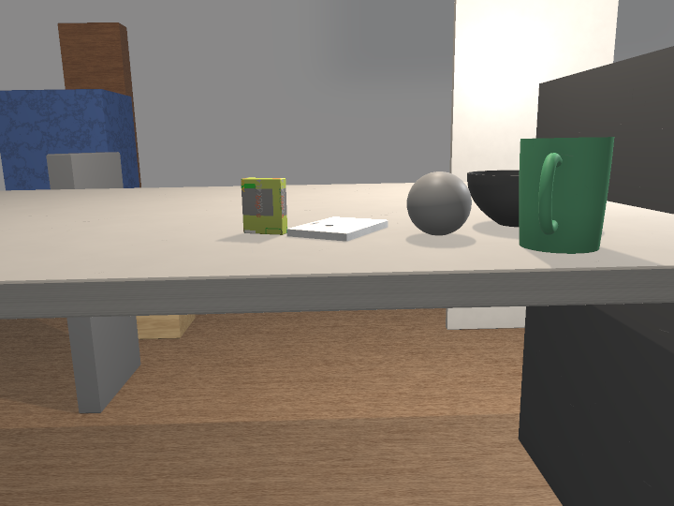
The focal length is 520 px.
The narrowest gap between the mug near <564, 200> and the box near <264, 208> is 9.5 inches.
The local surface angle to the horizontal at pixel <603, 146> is 89 degrees.
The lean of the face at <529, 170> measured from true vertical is 2 degrees.
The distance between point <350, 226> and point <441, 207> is 4.1 inches.
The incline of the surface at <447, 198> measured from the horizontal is 74 degrees.
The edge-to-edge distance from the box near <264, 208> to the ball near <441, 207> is 5.2 inches.
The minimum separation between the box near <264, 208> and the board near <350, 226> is 0.3 inches.
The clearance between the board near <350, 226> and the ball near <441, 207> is 1.7 inches.
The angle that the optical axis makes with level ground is 12 degrees.
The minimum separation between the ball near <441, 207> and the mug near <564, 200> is 2.0 inches.
